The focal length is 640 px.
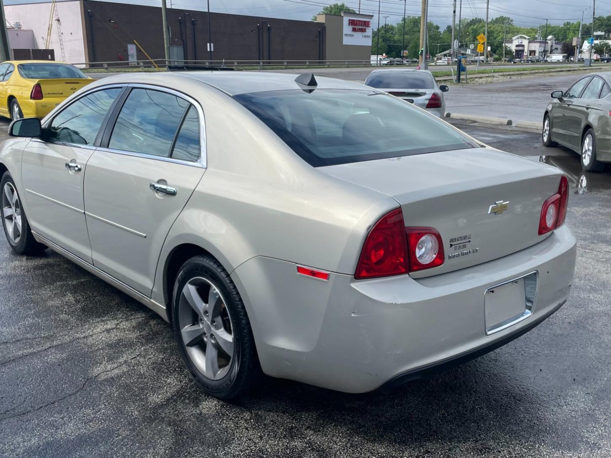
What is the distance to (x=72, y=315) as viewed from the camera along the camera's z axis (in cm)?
438

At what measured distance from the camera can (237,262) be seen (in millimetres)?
2900

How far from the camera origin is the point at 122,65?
177ft

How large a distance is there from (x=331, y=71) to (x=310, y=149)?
53.0 m

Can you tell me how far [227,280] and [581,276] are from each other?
3285 millimetres

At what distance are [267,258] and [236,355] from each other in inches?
21.8

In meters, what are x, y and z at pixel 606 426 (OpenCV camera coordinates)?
(1.43, 0.94, 2.98)

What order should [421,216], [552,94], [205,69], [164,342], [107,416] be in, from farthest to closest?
[552,94], [205,69], [164,342], [107,416], [421,216]

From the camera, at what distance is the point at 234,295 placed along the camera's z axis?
296cm

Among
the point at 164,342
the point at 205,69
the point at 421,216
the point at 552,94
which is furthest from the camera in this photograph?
the point at 552,94

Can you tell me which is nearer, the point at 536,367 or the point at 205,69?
the point at 536,367

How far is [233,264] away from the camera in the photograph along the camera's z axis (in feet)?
9.57

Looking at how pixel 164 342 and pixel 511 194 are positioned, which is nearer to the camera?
pixel 511 194

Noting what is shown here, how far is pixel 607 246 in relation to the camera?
5858mm

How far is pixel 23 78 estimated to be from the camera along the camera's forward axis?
1493cm

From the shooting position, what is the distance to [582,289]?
474 centimetres

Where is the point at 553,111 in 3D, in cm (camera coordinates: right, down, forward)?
(461, -219, 1168)

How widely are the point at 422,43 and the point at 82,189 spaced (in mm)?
34009

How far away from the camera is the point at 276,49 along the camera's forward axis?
73.2 metres

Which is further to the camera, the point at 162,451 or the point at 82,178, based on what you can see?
the point at 82,178

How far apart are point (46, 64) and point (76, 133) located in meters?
12.4

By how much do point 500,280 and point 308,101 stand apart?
1.49m

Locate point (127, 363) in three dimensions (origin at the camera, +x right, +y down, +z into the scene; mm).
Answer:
(-1007, 764, 3694)
